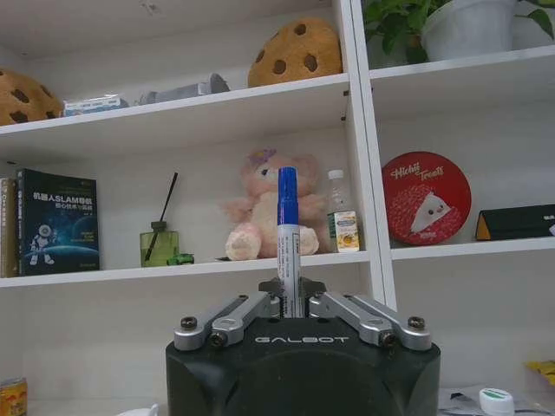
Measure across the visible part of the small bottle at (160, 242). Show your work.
Physical size ≈ 9.6 cm
Edges: (141, 244), (178, 242)
Apparent size = √((178 - 141)² + (244 - 242)²) = 37 px
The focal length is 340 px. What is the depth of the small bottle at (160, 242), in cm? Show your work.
Depth = focal length · physical size / apparent size = 340 · 9.6 / 37 = 88.2 cm
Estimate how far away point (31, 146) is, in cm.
83.4
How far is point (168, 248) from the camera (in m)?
0.861
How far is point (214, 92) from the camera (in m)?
0.724
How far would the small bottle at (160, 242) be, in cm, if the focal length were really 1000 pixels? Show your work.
Depth = focal length · physical size / apparent size = 1000 · 9.6 / 37 = 259.5 cm
